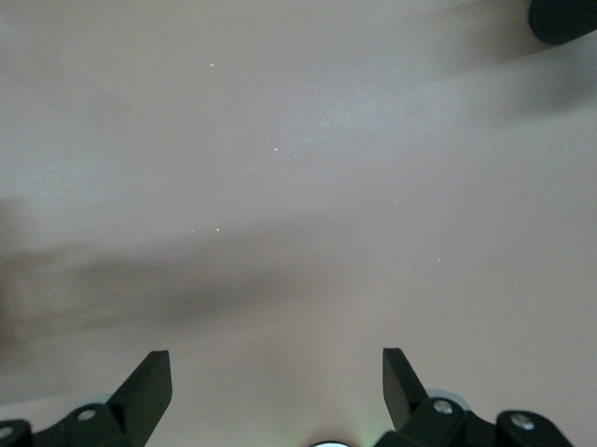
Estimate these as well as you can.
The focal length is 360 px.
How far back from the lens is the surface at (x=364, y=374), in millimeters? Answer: 675 mm.
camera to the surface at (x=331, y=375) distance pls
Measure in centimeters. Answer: 67.7 cm.
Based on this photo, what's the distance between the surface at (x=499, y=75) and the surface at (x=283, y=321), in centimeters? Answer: 55.3 cm.
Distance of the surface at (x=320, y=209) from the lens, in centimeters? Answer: 62.2 cm.
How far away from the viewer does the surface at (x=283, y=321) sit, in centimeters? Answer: 66.0 cm.
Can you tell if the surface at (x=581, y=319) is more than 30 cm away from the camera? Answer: Yep.
